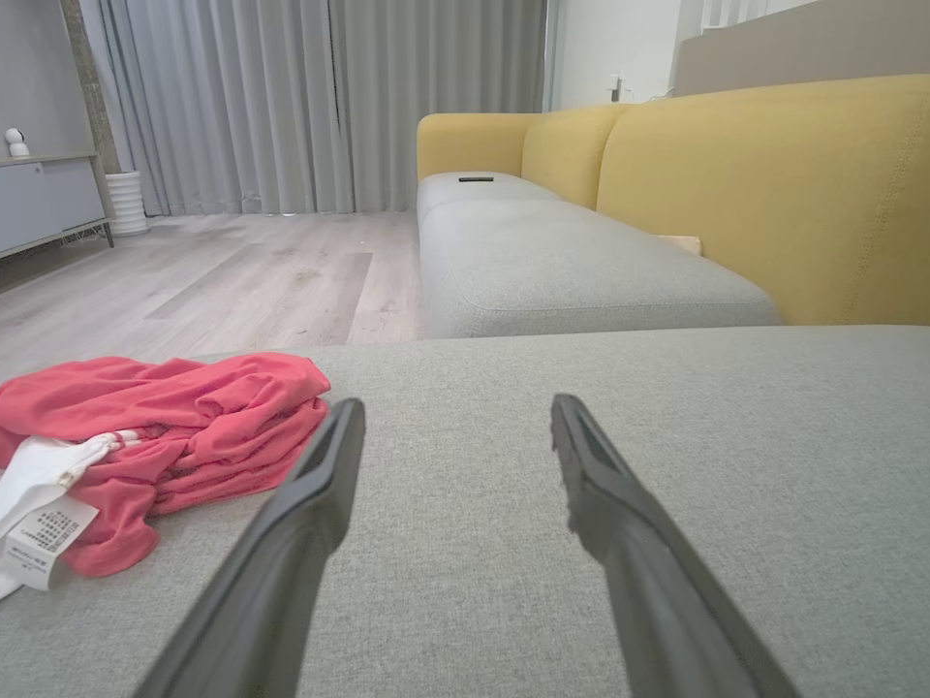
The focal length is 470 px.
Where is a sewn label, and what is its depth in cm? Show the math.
Location: (52, 524)
Edge pixels: (21, 521), (64, 549)
Size in pixels = sqrt((64 - 21)**2 + (549 - 521)**2) = 51 px
Actual size ~ 2.5 cm
Depth = focal length * actual size / size in pixels = 470 * 2.5 / 51 = 23.0 cm
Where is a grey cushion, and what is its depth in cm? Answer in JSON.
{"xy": [853, 463], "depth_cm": 30.4}
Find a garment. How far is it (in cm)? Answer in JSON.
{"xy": [225, 418], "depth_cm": 28.8}
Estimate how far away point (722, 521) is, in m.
0.266
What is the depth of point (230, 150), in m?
3.498
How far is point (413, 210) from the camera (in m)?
3.802
